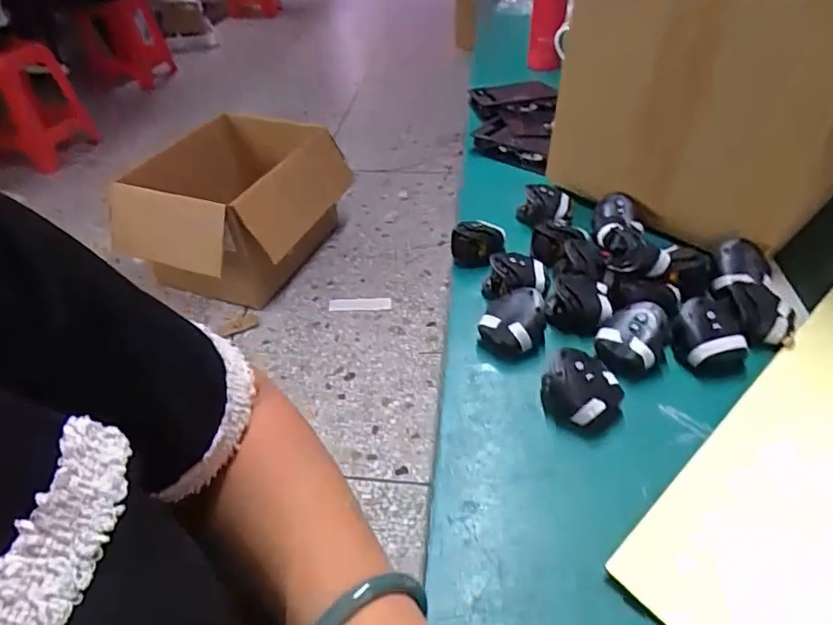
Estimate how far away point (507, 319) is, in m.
0.47
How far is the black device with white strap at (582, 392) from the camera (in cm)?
42.9
